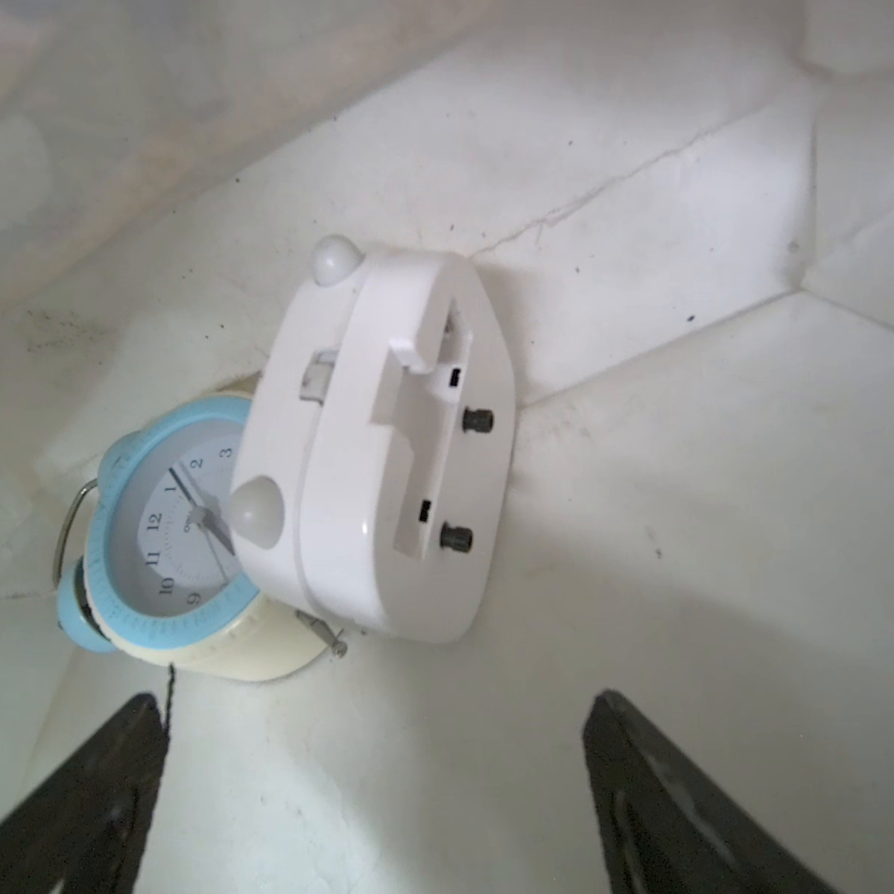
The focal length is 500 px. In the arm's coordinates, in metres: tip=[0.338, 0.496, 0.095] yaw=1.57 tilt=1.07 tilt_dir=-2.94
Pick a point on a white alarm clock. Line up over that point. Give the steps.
White alarm clock: pixel (388, 463)
Going straight down, the gripper lands at: (457, 750)
Offset right in the picture: about 0.006 m, after correcting for the viewing angle (in raw pixels, the point is left of the landing spot)
Offset up in the picture: about 0.047 m
Picture right, in the arm's axes = (cos(yaw), sin(yaw)) = (cos(1.57), sin(1.57)) = (0.001, 1.000)
Picture up, in the arm's axes = (-sin(yaw), cos(yaw)) = (-1.000, 0.001)
Move = offset right * picture right + offset up * picture up = 0.006 * (0.001, 1.000) + 0.047 * (-1.000, 0.001) = (-0.047, 0.006) m
Target = tip + move = (0.338, 0.496) + (-0.047, 0.006) = (0.291, 0.502) m
Distance to move = sqrt((-0.047)^2 + 0.006^2) = 0.047 m
Lined up already (within 0.02 m)? 0.047 >= 0.02, so no
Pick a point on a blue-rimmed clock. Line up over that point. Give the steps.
Blue-rimmed clock: pixel (165, 556)
Going straight down, the gripper lands at: (457, 750)
Offset right in the picture: about -0.072 m
Offset up in the picture: about 0.045 m
Picture right, in the arm's axes = (cos(yaw), sin(yaw)) = (cos(1.57), sin(1.57)) = (0.001, 1.000)
Picture up, in the arm's axes = (-sin(yaw), cos(yaw)) = (-1.000, 0.001)
Move = offset right * picture right + offset up * picture up = -0.072 * (0.001, 1.000) + 0.045 * (-1.000, 0.001) = (-0.045, -0.072) m
Target = tip + move = (0.338, 0.496) + (-0.045, -0.072) = (0.293, 0.424) m
Distance to move = sqrt((-0.045)^2 + (-0.072)^2) = 0.085 m
Lined up already (within 0.02 m)? 0.085 >= 0.02, so no
